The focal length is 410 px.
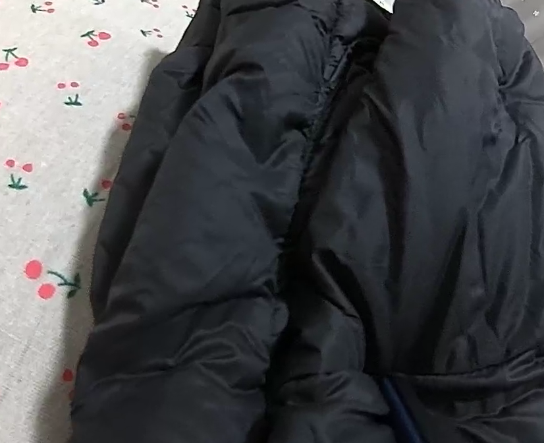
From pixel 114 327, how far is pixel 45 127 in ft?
0.27

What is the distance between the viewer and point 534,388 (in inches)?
4.07

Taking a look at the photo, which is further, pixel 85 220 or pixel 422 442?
pixel 85 220

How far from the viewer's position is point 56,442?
0.09m

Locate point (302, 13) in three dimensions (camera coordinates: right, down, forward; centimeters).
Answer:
(1.2, -8.0, 13.9)

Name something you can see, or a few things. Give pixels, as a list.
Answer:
- black puffer jacket (344,233)

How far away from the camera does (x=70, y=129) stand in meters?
0.13

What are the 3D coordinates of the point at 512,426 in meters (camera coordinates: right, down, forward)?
(0.074, 0.058, 0.094)

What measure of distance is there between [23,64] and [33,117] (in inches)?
1.18

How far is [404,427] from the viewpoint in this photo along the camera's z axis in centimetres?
8.2

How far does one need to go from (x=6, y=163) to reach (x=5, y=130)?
0.01 metres

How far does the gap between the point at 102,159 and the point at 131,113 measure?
2.7 centimetres

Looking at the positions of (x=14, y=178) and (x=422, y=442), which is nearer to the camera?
(x=422, y=442)

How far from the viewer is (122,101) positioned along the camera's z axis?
0.15 m

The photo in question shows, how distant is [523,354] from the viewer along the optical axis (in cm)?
11.0

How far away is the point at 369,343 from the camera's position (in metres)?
0.11

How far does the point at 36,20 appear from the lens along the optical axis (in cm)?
14.4
